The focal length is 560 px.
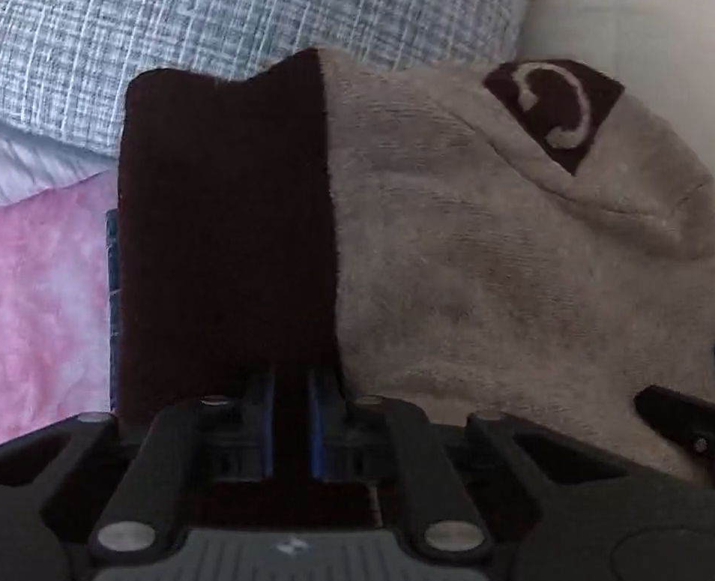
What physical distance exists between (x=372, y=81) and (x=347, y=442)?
4.57 inches

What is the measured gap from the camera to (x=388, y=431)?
10.0 cm

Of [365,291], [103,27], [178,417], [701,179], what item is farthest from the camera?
[103,27]

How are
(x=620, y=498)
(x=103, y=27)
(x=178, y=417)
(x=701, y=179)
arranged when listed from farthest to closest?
(x=103, y=27), (x=701, y=179), (x=178, y=417), (x=620, y=498)

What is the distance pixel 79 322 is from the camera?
35.4 centimetres

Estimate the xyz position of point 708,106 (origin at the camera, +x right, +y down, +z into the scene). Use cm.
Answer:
(28.1, -13.6, 35.9)

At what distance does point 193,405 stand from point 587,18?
0.461 m

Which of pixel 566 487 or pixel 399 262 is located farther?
pixel 399 262

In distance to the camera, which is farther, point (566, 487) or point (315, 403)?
point (315, 403)

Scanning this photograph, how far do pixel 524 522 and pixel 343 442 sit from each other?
4.1cm

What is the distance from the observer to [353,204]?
0.158 meters

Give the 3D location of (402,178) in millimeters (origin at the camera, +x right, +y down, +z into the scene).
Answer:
(14, -34, 167)

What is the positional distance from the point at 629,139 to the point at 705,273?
0.223 feet

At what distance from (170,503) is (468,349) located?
0.348 feet

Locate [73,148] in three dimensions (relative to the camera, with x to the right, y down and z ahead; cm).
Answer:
(-20.1, -10.0, 35.2)

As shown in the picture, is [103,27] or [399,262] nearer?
[399,262]

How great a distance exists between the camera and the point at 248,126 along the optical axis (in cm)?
15.9

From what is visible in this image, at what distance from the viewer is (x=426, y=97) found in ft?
0.582

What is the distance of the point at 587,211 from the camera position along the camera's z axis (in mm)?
199

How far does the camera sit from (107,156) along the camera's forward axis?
14.31 inches

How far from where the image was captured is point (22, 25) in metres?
0.294

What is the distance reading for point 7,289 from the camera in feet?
1.192
